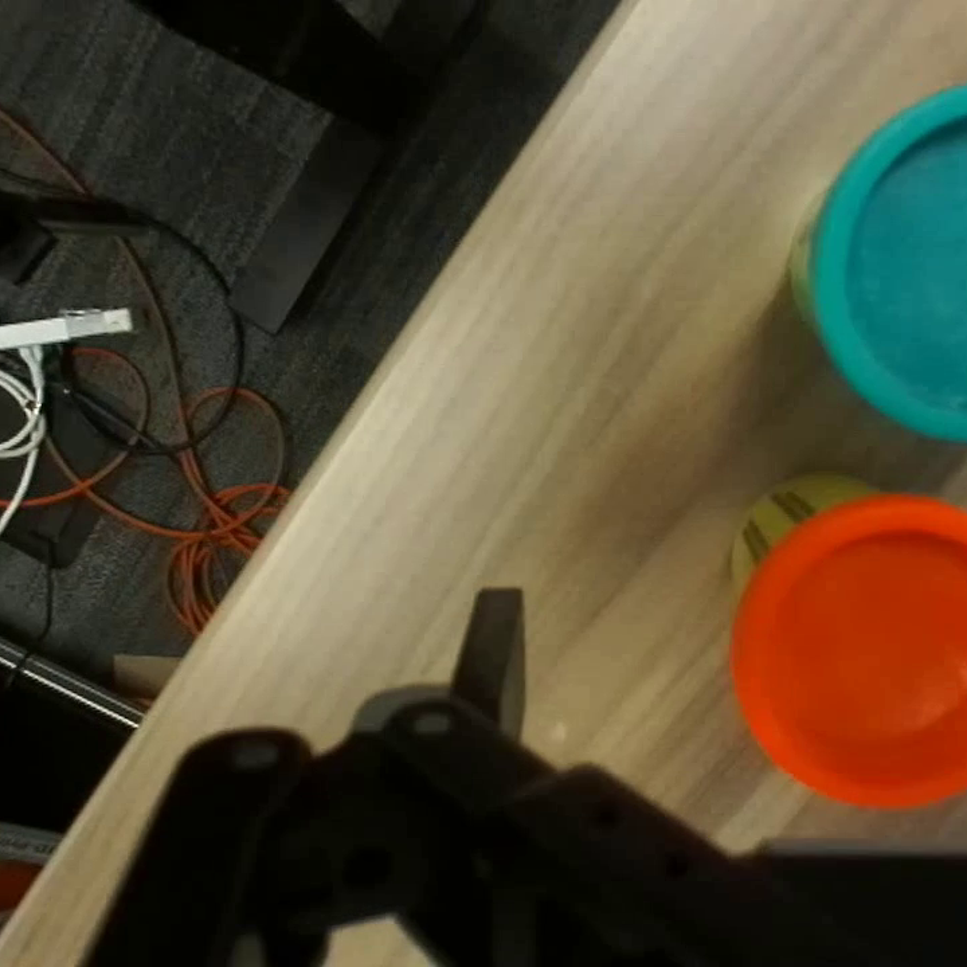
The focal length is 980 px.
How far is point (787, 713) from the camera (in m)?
0.159
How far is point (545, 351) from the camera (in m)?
0.199
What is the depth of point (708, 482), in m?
0.205
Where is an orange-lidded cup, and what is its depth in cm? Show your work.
Location: (897, 653)
Opposite edges: (880, 809), (908, 496)
Size in the image = √((908 − 880)² + (809 − 496)²) = 314 px
Actual size ≈ 5.2 cm
Depth = focal length × actual size ÷ size in the image = 980 × 5.2 ÷ 314 = 16.2 cm
